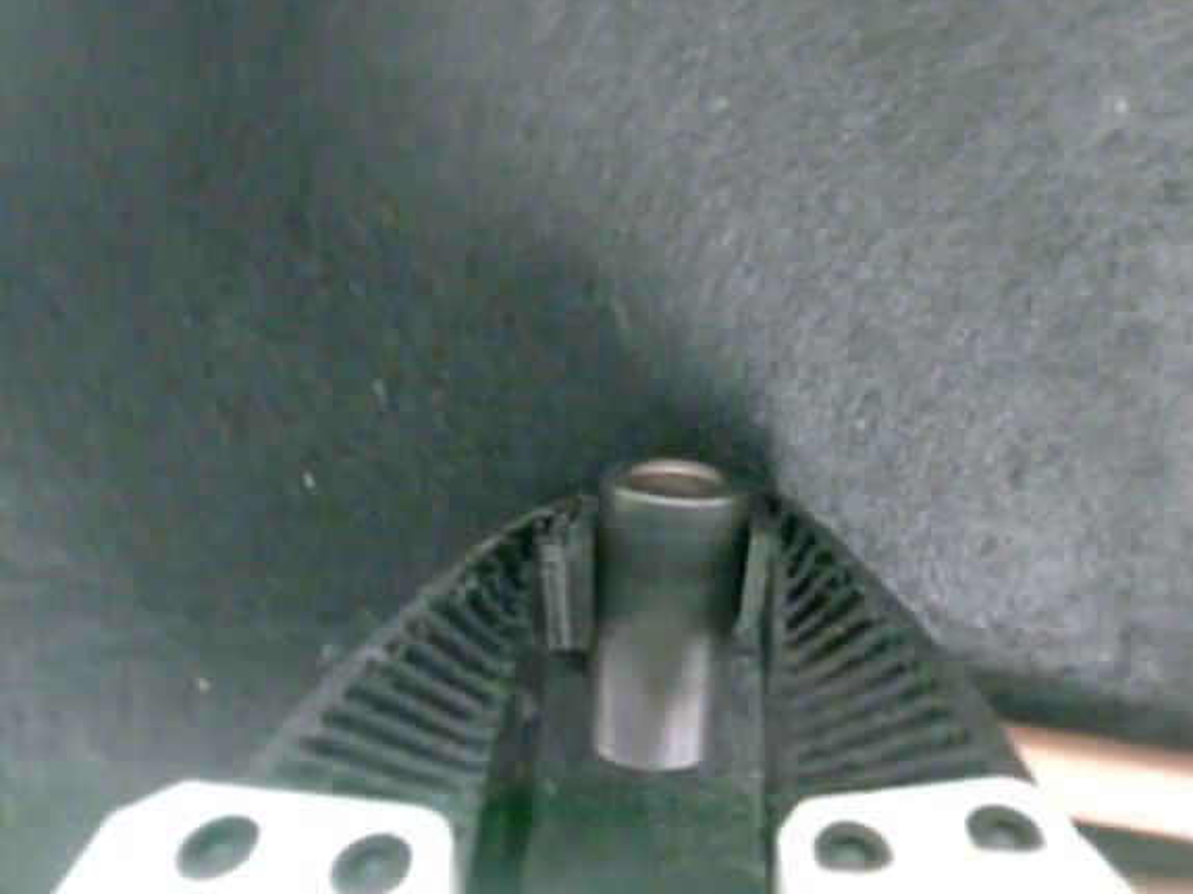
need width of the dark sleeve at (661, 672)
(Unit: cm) 1.9 cm.
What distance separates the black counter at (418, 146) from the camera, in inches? 5.4 in.
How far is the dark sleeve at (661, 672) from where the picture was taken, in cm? 12.3 cm.
